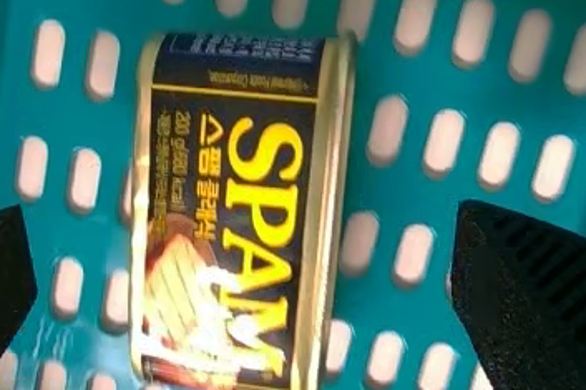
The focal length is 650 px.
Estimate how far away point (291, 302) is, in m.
0.162
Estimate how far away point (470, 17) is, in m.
0.198
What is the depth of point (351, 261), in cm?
21.4
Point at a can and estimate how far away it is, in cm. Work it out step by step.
Position in the image: (236, 218)
Opposite edges: (133, 208), (338, 224)
Size in the image = √((338 − 133)² + (224 − 208)²) = 206 px
True size ≈ 5.1 cm
Distance from the camera = focal length × true size / size in the image = 650 × 5.1 / 206 = 16.1 cm
